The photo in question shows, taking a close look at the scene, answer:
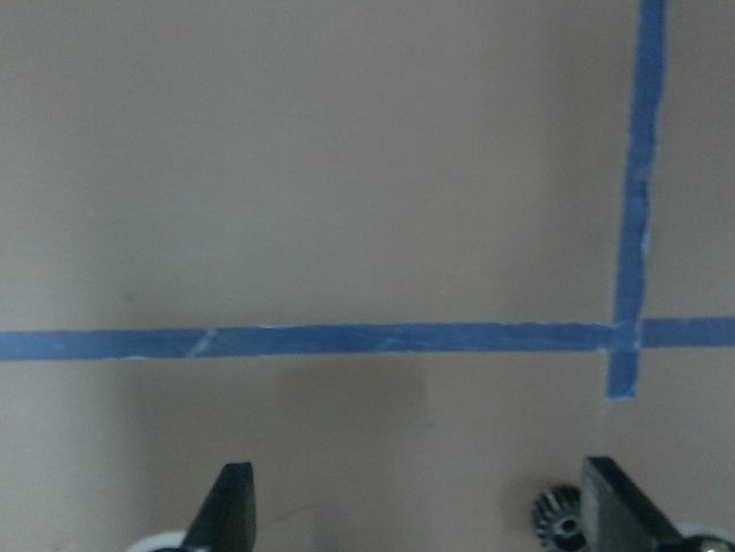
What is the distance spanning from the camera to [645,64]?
0.490ft

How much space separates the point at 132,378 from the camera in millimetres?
163

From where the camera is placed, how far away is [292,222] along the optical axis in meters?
0.157

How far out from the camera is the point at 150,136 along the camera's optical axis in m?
0.153

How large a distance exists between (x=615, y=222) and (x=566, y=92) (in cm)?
4.0

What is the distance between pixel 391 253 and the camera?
0.158m

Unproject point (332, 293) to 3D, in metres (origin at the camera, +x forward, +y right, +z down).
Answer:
(0.159, -0.011, 0.005)

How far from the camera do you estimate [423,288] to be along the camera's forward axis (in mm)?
159

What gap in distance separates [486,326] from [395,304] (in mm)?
28

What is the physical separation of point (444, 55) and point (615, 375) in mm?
107

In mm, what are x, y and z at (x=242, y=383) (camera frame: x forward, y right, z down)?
(163, -38, 32)

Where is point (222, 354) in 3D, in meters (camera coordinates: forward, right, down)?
(0.162, -0.044, 0.024)

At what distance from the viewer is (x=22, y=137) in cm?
15.3

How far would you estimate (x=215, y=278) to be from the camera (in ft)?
0.521

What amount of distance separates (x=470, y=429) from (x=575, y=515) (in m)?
0.044

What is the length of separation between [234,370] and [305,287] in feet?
0.110

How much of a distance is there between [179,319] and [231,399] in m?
0.029

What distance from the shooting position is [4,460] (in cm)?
16.7
